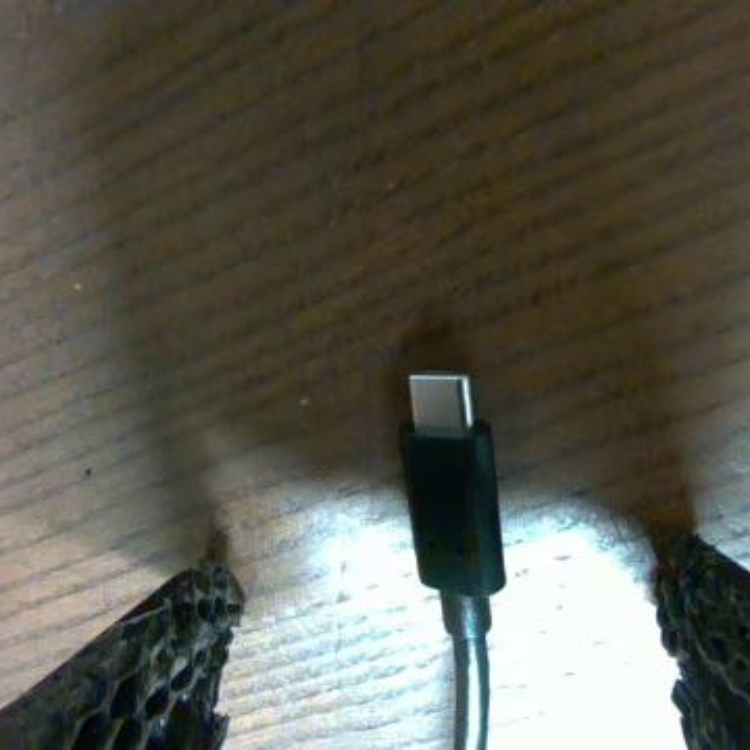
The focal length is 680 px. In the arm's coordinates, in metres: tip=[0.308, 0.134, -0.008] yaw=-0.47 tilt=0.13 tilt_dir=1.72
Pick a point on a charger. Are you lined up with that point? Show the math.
Charger: pixel (451, 511)
Going straight down, the gripper lands at: (424, 598)
Error right in the image ≈ 0.004 m
Error up in the image ≈ 0.020 m
Image right, in the arm's axes = (cos(yaw), sin(yaw)) = (cos(-0.47), sin(-0.47)) = (0.892, -0.453)
Image up, in the arm's axes = (-sin(yaw), cos(yaw)) = (0.453, 0.892)
Move = error right × image right + error up × image up = 0.004 × (0.892, -0.453) + 0.020 × (0.453, 0.892) = (0.013, 0.016) m
New position = tip + move = (0.308, 0.134) + (0.013, 0.016) = (0.321, 0.150) m
Distance to move = √(0.013² + 0.016²) = 0.021 m
Lined up (within 0.02 m)? 0.021 ≥ 0.02, so no
